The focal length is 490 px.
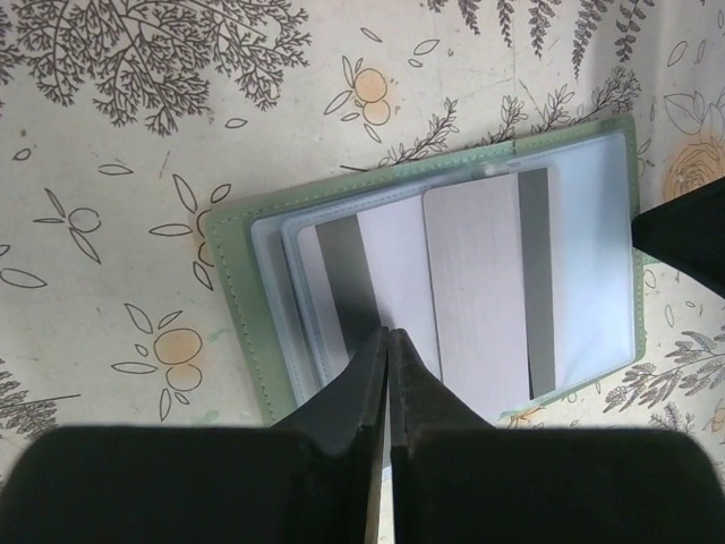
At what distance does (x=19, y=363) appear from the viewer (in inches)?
5.18

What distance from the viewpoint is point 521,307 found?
0.574 feet

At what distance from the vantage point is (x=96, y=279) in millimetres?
133

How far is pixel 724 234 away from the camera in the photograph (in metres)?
0.154

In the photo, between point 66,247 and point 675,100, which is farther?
point 675,100

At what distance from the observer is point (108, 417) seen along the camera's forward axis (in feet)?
0.465

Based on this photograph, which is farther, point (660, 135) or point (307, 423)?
point (660, 135)

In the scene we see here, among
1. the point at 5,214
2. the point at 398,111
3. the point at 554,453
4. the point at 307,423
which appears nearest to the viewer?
the point at 554,453

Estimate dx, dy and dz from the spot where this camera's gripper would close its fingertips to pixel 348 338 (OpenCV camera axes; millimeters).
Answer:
(-13, 1, 5)

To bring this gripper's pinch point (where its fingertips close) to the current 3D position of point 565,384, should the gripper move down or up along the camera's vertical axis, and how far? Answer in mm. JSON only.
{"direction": "down", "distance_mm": 26}

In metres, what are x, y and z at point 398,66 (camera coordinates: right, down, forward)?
(0.011, -0.062, 0.147)

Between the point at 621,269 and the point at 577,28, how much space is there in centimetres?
9.2

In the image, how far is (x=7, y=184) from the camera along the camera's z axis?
122mm

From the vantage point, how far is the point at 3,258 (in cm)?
12.5

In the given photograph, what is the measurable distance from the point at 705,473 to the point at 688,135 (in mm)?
209

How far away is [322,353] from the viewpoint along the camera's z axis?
0.505ft

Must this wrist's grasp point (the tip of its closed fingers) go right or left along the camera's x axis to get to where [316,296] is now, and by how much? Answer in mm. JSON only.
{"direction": "left", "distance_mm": 22}

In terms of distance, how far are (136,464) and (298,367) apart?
0.400 ft

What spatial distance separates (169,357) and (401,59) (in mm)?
111

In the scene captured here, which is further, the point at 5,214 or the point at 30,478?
the point at 5,214

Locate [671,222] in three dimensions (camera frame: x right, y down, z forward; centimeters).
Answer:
(11.3, -1.8, 17.0)

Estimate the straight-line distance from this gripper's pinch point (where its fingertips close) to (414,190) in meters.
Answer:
0.047

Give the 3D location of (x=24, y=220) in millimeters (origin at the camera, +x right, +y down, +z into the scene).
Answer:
(-83, -13, 125)

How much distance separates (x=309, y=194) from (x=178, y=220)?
0.037 meters

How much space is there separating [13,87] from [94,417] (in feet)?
0.284

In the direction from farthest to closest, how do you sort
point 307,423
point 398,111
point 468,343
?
point 468,343 → point 398,111 → point 307,423

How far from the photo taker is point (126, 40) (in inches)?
4.86
